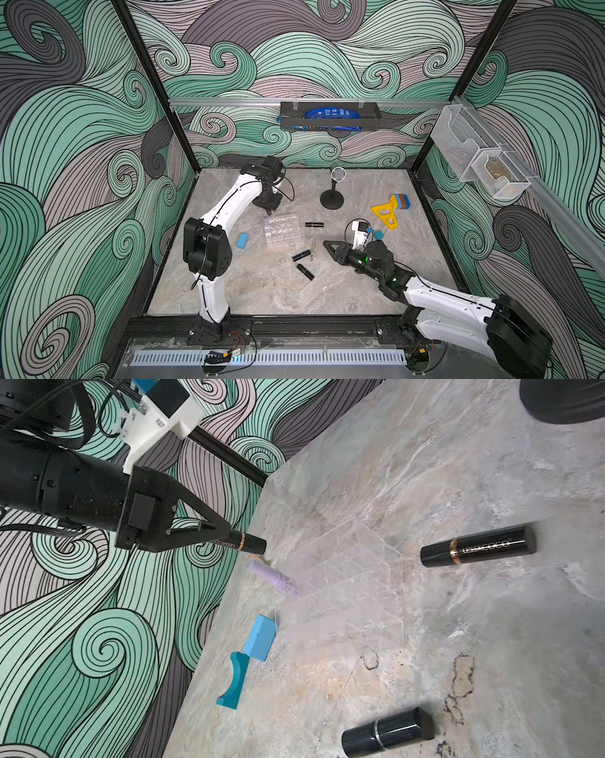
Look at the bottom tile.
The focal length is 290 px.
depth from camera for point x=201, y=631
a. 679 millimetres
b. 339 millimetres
a. 679 millimetres
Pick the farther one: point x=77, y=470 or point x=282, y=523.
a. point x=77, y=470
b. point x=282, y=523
b. point x=282, y=523
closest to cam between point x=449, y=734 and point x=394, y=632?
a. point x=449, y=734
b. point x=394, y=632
a. point x=449, y=734
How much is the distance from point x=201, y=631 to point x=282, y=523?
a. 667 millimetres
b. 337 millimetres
b. 337 millimetres
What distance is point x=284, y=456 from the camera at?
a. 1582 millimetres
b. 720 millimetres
b. 720 millimetres
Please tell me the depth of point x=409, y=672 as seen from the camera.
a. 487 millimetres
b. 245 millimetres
b. 245 millimetres
